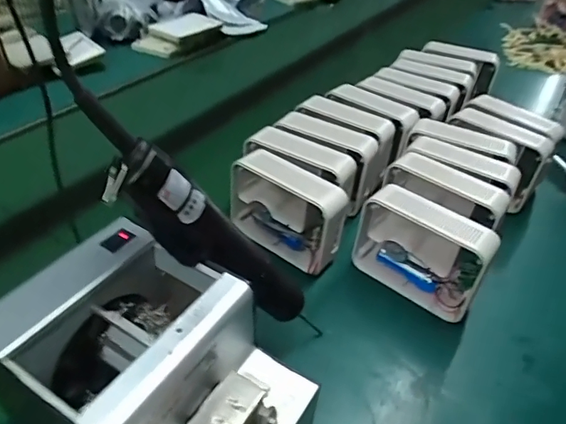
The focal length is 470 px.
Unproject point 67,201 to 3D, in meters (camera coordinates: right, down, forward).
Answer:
(-0.257, -0.012, 0.558)

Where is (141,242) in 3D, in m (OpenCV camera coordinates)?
(-0.098, 0.021, 0.324)

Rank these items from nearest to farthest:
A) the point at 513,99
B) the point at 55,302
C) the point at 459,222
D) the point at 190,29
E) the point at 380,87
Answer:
1. the point at 55,302
2. the point at 459,222
3. the point at 380,87
4. the point at 190,29
5. the point at 513,99

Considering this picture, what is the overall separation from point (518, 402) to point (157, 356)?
32.0 cm

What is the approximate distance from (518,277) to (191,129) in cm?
56.9

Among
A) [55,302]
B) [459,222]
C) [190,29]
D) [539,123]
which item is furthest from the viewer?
[190,29]

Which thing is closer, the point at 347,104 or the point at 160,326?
the point at 160,326

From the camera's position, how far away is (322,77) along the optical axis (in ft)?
3.396

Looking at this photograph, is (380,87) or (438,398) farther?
(380,87)

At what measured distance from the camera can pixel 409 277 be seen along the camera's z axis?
1.602 ft

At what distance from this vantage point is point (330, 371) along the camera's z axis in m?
0.414

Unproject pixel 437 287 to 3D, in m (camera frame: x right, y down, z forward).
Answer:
(0.156, 0.076, 0.472)

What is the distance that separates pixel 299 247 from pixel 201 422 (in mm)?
273

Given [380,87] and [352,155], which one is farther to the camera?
[380,87]

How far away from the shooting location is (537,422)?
39.1 cm

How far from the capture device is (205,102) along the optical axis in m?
1.007

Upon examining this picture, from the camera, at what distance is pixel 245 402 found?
285 millimetres

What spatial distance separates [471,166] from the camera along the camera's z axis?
1.669 ft

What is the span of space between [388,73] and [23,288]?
1.833 ft

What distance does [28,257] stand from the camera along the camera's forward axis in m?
0.581

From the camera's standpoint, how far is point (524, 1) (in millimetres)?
1438

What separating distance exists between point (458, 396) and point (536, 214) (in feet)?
1.061

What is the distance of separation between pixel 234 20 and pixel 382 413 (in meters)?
0.962
